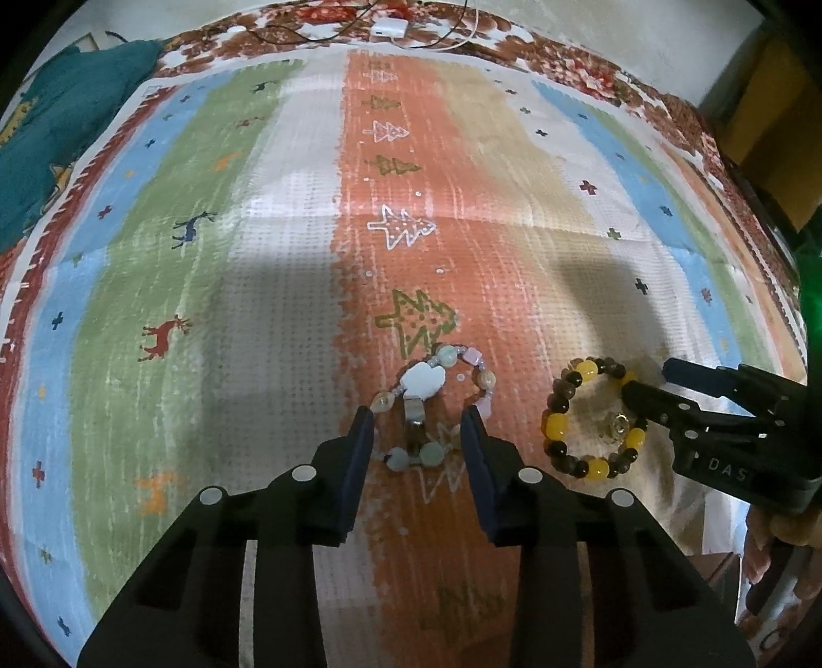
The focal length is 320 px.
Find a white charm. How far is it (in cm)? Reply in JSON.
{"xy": [421, 381], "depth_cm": 14.5}
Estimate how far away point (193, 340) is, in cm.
13.4
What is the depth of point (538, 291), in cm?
18.5
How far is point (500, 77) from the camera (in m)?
0.370
